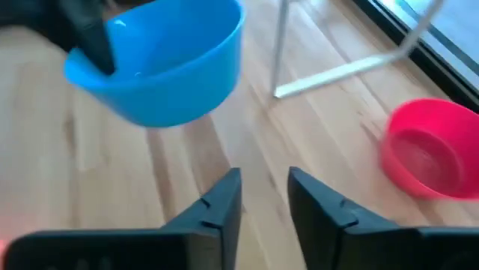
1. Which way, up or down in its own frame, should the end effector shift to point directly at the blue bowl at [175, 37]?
up
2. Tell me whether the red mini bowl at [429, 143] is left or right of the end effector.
right
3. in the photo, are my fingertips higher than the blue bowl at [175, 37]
no
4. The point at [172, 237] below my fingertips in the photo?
yes
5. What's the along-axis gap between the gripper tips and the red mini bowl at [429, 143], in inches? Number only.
7.1
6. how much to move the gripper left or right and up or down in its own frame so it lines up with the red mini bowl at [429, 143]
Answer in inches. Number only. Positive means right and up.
(8.6, -2.3)
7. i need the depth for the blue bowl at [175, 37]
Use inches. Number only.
7.9
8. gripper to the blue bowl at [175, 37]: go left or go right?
left
